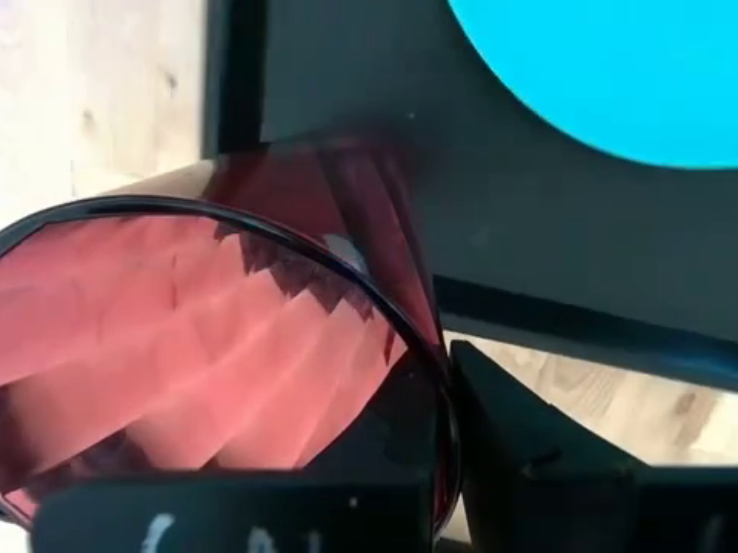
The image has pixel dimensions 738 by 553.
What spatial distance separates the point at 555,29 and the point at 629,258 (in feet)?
0.375

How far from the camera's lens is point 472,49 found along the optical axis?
0.215 m

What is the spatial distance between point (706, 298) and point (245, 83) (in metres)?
0.249

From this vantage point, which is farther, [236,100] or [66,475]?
[236,100]

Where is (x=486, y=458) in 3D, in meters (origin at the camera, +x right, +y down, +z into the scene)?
(0.017, 0.026, 0.071)

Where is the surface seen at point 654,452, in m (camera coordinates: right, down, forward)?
(0.171, 0.105, 0.286)

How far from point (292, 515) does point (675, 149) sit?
0.225m

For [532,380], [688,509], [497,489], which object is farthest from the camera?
[532,380]

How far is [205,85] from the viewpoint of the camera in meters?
0.225

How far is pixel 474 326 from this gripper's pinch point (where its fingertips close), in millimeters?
142

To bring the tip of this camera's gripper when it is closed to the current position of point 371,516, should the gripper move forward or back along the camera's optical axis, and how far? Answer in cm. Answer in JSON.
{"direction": "back", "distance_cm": 7.3}

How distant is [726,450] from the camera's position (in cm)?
27.9

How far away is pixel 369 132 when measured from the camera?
0.235m

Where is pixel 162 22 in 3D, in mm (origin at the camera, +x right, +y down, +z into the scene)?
(-93, -115, 229)

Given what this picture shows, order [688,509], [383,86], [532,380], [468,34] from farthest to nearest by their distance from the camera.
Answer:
[532,380] > [383,86] > [468,34] > [688,509]

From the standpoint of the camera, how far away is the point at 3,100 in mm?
253

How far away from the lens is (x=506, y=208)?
24.0 cm

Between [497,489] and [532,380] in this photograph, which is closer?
[497,489]

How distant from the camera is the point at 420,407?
0.072 m

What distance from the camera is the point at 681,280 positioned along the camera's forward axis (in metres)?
0.241

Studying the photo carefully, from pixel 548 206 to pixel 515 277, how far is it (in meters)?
0.039

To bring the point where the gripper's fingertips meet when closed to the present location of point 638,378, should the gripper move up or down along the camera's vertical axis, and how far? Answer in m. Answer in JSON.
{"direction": "down", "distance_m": 0.037}

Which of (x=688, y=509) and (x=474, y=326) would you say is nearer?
(x=688, y=509)

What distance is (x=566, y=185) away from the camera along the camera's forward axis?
231 millimetres

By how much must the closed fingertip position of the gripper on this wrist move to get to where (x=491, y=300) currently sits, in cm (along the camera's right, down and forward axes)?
(4.7, -0.8, 14.4)

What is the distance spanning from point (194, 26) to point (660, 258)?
0.246 m

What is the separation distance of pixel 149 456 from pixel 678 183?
0.785 ft
